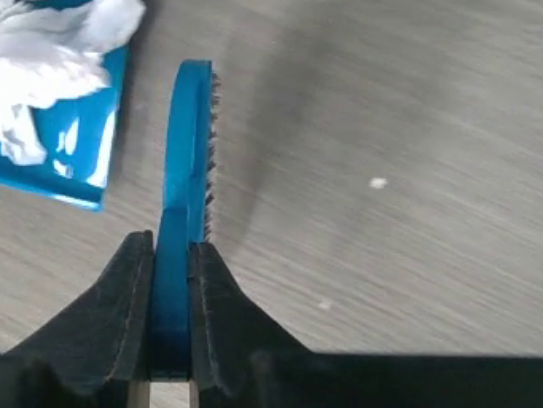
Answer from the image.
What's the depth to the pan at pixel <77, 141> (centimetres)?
I'd estimate 27 centimetres.
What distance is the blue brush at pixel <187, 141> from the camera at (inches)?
Around 7 inches.
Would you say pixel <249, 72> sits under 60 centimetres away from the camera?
Yes.
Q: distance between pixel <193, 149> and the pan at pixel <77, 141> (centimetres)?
roughly 13 centimetres
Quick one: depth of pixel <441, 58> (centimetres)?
27 centimetres.
